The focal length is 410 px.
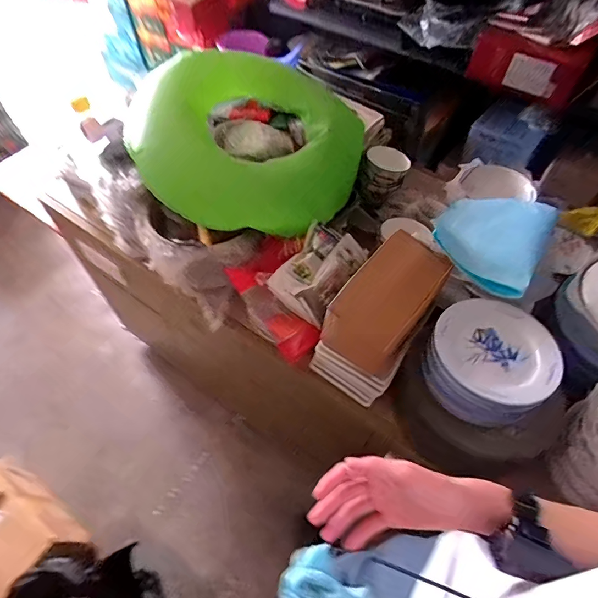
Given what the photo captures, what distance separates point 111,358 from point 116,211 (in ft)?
4.016

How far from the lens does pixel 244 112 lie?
3.476ft

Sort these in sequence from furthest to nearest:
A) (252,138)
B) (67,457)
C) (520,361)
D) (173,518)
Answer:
(67,457), (173,518), (252,138), (520,361)

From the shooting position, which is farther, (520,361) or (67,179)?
(67,179)

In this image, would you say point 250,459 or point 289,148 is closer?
point 289,148

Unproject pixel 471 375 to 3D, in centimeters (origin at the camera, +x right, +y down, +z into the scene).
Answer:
(27.6, 12.3, 64.9)

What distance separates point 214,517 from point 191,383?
1.681 feet

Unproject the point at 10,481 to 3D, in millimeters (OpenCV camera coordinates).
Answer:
(-942, 596, 1325)

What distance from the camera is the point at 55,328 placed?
1.925 m

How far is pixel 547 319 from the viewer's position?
0.768 m

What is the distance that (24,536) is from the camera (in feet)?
3.819

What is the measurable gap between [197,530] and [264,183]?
1223 mm

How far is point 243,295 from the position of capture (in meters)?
0.837

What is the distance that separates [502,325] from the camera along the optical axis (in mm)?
708

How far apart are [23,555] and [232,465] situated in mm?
669

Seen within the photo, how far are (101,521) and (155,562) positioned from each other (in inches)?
9.78

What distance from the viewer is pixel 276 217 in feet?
3.839

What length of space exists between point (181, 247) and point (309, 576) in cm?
61.5

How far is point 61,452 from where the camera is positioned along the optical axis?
1.600 metres

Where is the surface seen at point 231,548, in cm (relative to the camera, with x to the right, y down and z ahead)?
(-23.9, 88.5, 143.9)

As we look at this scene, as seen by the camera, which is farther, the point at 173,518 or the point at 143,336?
the point at 143,336

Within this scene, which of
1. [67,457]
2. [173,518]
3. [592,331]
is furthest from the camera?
[67,457]

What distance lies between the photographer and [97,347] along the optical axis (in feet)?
6.319
